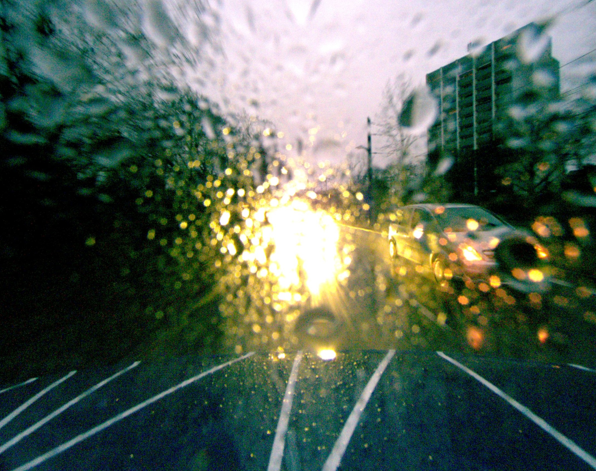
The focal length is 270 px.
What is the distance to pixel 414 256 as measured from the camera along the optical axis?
6.23 m

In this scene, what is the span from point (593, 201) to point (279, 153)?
3268 centimetres

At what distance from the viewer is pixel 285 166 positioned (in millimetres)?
34748

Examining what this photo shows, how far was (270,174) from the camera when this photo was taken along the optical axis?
1365 inches

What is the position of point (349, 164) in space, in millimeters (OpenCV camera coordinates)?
(4726, -6514, 24376)

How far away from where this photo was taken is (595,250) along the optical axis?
341 inches

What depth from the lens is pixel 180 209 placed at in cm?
1677

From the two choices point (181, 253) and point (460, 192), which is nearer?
point (181, 253)

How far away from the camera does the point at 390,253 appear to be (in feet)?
25.9

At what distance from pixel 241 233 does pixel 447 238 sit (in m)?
13.4

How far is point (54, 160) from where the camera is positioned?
8.32 metres

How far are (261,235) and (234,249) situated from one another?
6041 mm

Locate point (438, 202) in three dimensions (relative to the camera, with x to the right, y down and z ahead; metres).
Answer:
(26.45, -6.23, 50.67)

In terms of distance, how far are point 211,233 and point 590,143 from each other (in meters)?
31.1

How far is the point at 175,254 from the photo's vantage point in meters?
8.83

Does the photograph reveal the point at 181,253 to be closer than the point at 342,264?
No

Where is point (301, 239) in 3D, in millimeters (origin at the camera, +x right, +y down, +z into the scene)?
(186, 185, 14601)

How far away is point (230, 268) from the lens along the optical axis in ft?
25.4

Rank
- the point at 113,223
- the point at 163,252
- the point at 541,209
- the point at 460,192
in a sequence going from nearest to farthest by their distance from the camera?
the point at 163,252 < the point at 113,223 < the point at 541,209 < the point at 460,192

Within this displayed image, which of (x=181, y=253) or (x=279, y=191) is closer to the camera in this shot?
(x=181, y=253)

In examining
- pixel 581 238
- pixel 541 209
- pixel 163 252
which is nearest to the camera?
pixel 163 252

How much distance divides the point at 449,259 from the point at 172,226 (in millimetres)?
10997

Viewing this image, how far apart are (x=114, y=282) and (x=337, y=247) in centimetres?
855
